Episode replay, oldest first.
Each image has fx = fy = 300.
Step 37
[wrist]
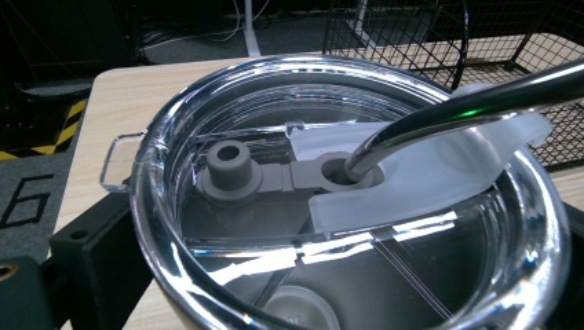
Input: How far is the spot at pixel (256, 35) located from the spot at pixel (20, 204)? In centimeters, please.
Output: around 151.0cm
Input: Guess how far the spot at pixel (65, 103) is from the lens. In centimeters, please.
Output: around 137.0cm
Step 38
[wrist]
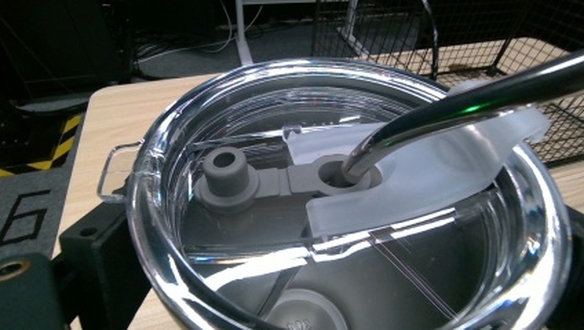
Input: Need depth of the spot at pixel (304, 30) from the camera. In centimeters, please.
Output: around 216.4cm
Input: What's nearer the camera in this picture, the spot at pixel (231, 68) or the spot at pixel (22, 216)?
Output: the spot at pixel (22, 216)
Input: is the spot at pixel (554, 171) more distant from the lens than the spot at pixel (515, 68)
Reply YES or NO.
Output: NO
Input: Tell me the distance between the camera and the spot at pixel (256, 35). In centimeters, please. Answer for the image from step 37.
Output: around 192.5cm
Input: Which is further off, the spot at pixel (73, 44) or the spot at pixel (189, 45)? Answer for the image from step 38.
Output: the spot at pixel (189, 45)
